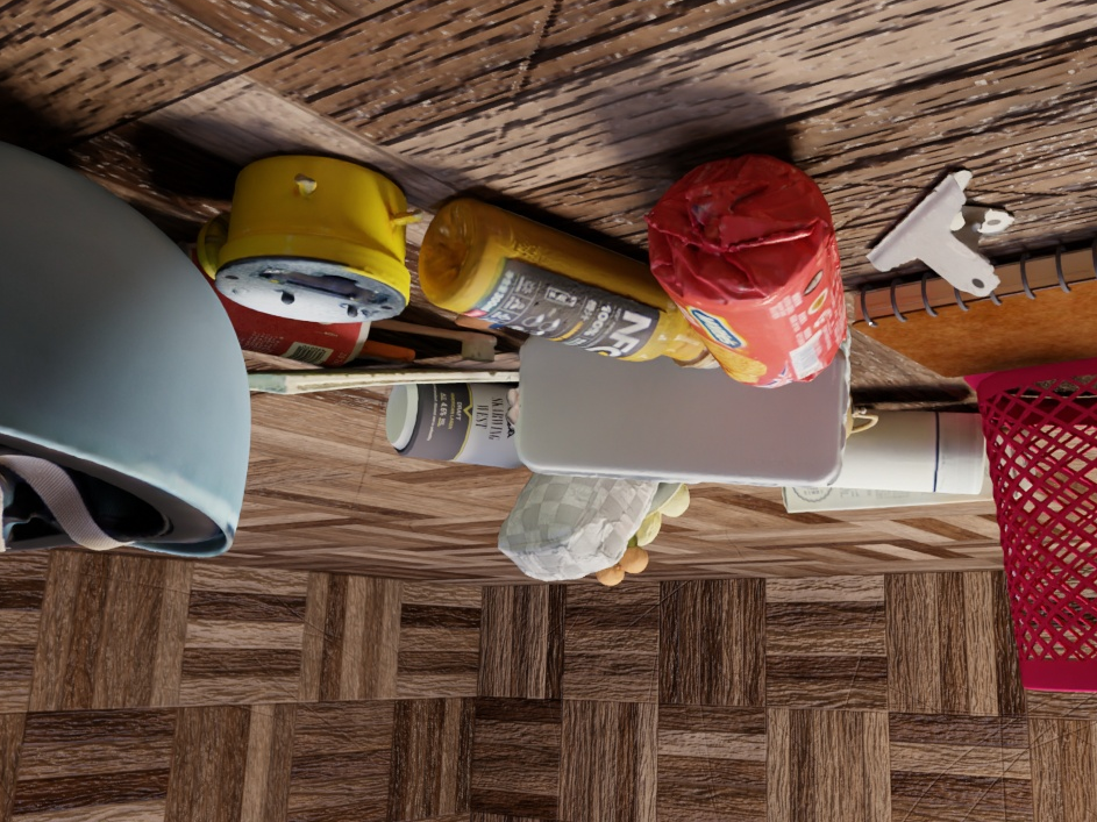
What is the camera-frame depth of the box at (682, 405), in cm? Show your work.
Opposite edges: (518, 405), (845, 422)
Actual span parallel to the image plane ~ 20.1 cm
Apparent span = sqrt((845 - 518)**2 + (422 - 405)**2) = 327 px
Focal length ~ 1070 px
Distance = focal length * actual span / apparent span = 1070 * 20.1 / 327 = 65.8 cm
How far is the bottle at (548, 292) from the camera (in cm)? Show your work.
Opposite edges: (421, 251), (716, 364)
Actual span parallel to the image plane ~ 16.5 cm
Apparent span = sqrt((716 - 421)**2 + (364 - 251)**2) = 316 px
Distance = focal length * actual span / apparent span = 1070 * 16.5 / 316 = 55.9 cm
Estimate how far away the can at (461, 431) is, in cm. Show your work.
Opposite edges: (384, 426), (513, 426)
Actual span parallel to the image plane ~ 9.9 cm
Apparent span = 513 - 384 = 129 px
Distance = focal length * actual span / apparent span = 1070 * 9.9 / 129 = 82.1 cm
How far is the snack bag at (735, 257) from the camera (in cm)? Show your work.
Opposite edges: (747, 154), (747, 385)
Actual span parallel to the image plane ~ 10.7 cm
Apparent span = 385 - 154 = 231 px
Distance = focal length * actual span / apparent span = 1070 * 10.7 / 231 = 49.6 cm
